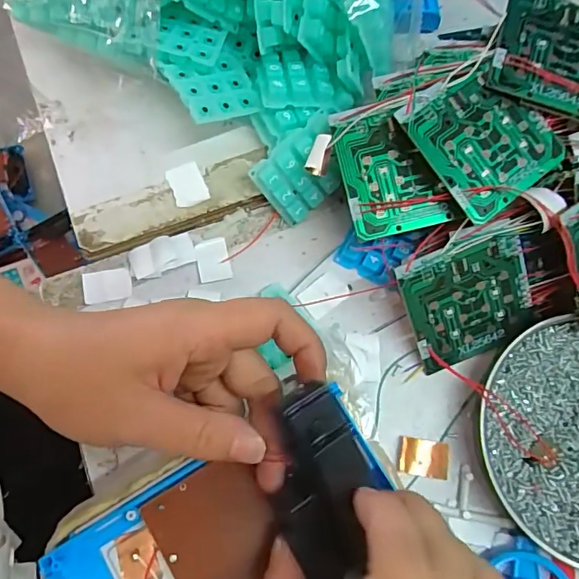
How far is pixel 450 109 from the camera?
10.47 inches

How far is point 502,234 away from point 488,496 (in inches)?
5.86

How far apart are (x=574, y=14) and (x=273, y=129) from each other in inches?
7.02

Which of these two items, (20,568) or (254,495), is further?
(20,568)

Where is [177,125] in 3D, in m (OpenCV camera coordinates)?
(-0.075, -0.109, 0.328)

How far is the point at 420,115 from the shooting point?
26.1 cm

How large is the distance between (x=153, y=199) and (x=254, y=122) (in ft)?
0.26

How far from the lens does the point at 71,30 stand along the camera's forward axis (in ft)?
0.97

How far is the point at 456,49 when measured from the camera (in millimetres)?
284

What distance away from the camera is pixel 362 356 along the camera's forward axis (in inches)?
11.87

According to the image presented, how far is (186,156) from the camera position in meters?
0.32

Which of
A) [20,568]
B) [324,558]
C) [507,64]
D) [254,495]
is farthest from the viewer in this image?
[20,568]

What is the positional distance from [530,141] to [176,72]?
204 mm

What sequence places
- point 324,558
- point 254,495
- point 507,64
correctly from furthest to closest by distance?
point 507,64 > point 254,495 > point 324,558

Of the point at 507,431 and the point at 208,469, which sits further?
the point at 507,431

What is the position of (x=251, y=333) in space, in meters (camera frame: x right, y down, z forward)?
(-0.017, 0.020, 0.219)

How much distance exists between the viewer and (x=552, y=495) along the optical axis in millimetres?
279

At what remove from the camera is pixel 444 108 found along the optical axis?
10.45 inches

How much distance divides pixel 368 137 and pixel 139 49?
144mm

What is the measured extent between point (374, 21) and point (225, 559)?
0.953 ft

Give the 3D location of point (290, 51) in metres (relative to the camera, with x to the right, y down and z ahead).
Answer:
(0.000, -0.151, 0.315)

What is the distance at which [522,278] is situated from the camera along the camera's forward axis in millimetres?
290
